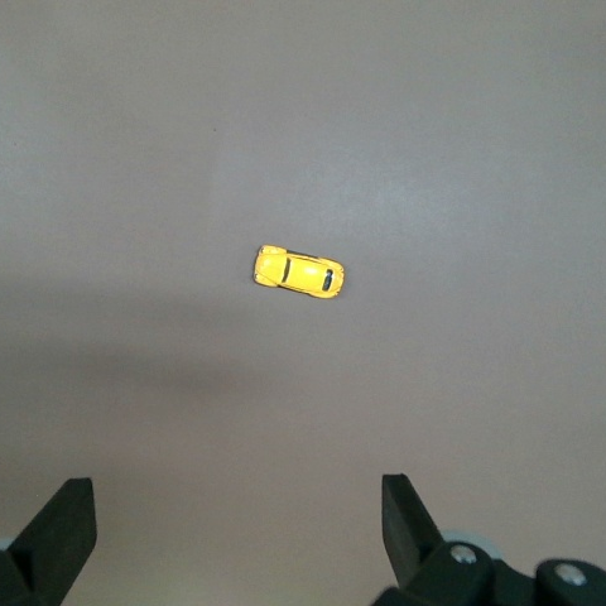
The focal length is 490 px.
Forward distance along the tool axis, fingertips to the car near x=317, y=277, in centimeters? Roughly 42.3 cm
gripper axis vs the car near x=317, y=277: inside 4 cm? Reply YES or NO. NO
